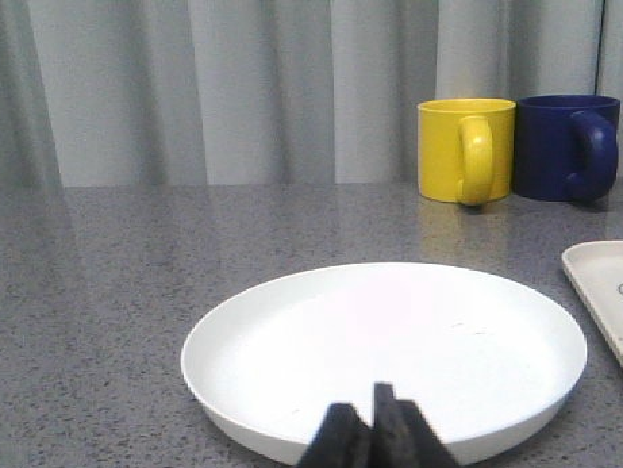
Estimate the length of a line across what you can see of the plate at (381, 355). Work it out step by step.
Physical size ≈ 17.6 cm
Edges: (180, 363), (585, 363)
Size in the image = 585 - 180 = 405 px
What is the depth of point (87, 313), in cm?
39.9
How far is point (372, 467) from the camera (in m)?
0.109
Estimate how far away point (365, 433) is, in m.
0.109
